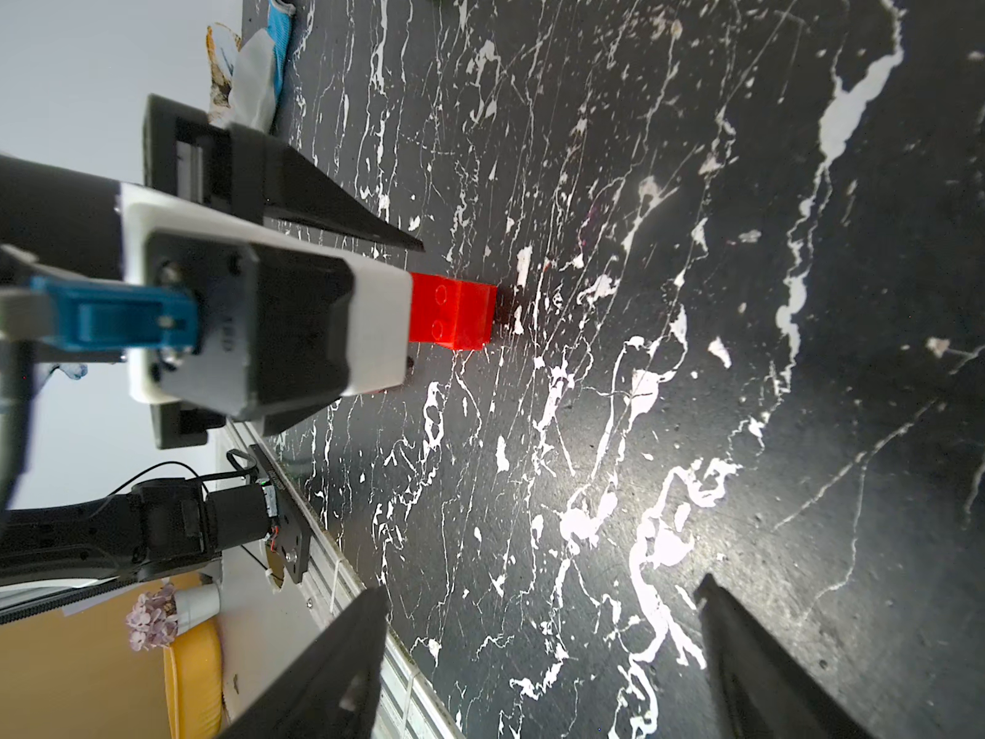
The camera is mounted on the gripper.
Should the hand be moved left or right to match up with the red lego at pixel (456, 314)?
Left
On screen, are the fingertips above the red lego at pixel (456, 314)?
No
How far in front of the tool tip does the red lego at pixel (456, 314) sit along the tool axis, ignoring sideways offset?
5.2 inches
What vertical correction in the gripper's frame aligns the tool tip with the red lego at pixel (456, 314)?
Up by 0.9 inches
